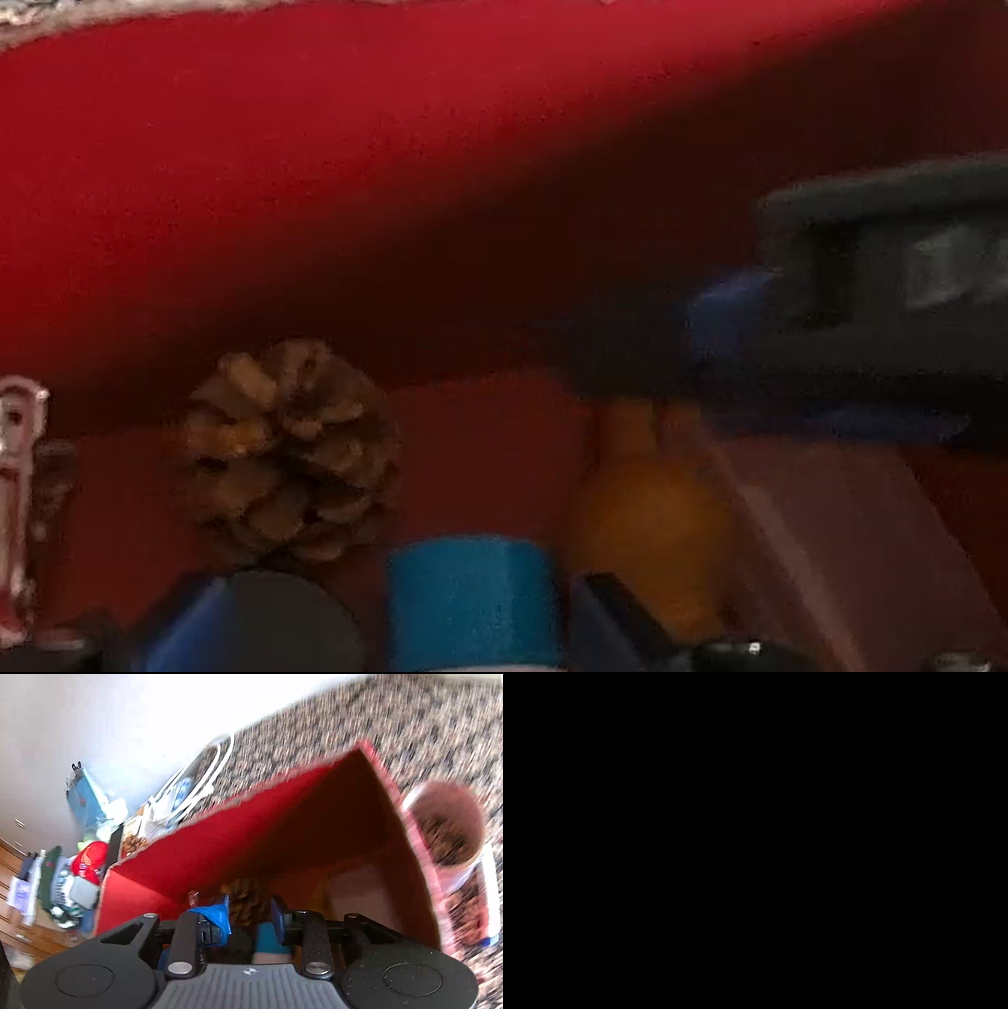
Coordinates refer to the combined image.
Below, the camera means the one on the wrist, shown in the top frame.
The span of the pine cone at x=291, y=455 from edge to edge is 4.7 cm.
